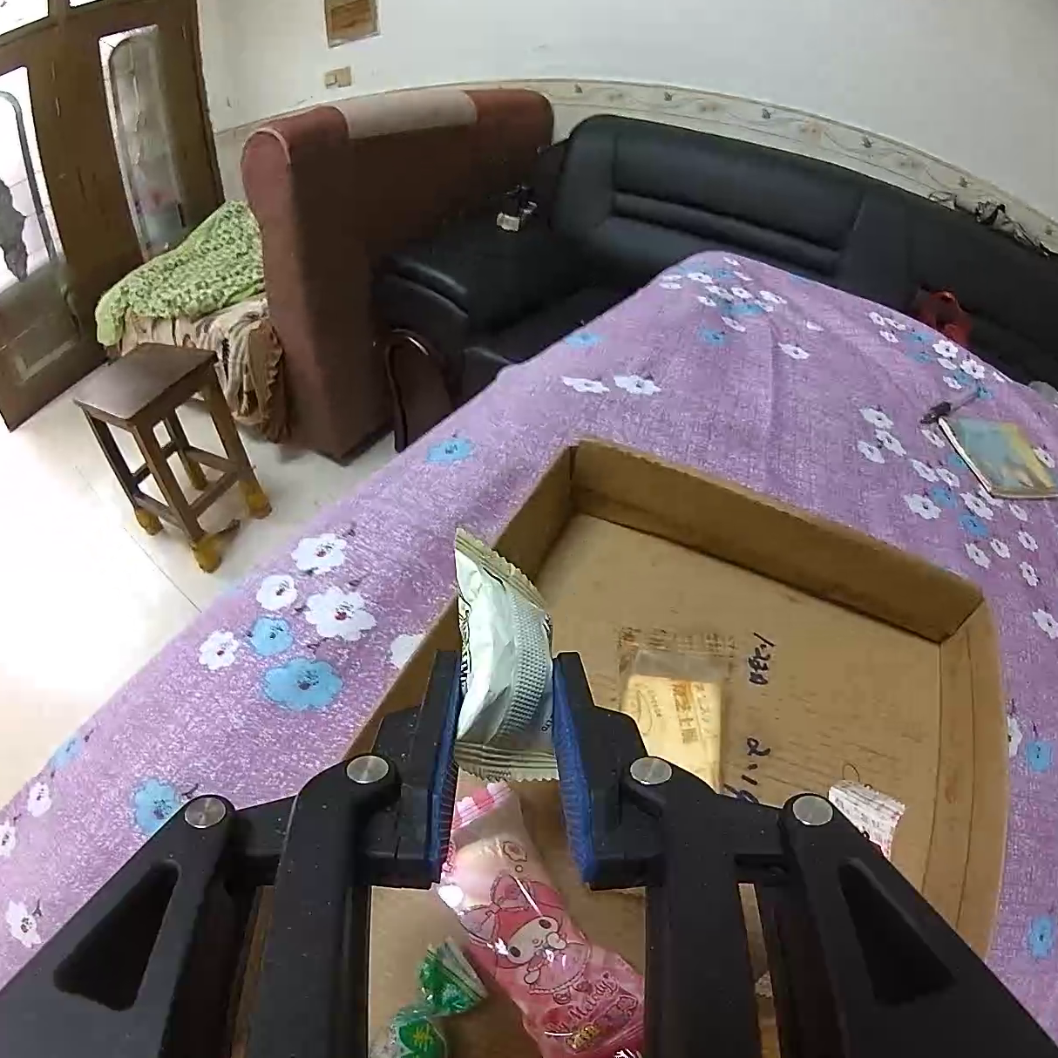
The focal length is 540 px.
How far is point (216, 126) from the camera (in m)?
2.025
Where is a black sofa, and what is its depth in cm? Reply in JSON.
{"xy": [729, 205], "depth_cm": 106.4}
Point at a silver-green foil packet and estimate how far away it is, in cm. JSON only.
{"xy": [498, 658], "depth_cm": 10.5}
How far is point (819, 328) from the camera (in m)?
0.398
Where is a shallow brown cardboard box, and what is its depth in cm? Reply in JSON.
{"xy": [773, 553], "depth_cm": 20.4}
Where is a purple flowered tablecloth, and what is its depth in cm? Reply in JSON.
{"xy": [817, 379], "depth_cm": 33.5}
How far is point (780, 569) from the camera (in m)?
0.206
